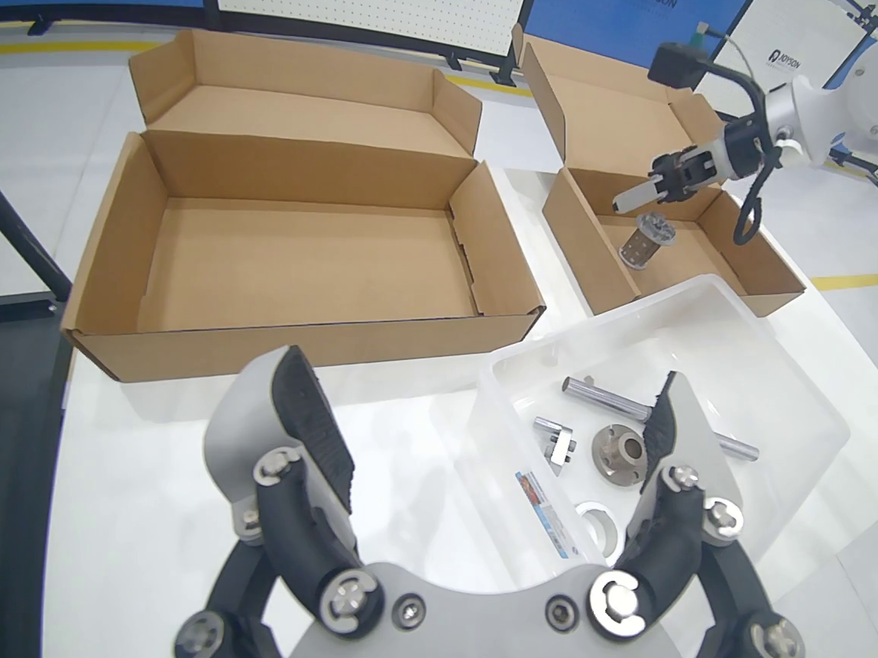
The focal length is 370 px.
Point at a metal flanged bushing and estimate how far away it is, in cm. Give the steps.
Position in the image: (619, 455)
Endpoints: (612, 425), (627, 486)
Size in the image = √((627 - 612)² + (486 - 425)²) = 63 px
True size ≈ 5.5 cm
Distance from the camera = focal length × true size / size in the image = 370 × 5.5 / 63 = 32.3 cm
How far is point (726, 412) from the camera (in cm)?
38.3
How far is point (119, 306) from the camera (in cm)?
25.8
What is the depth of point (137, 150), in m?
0.292
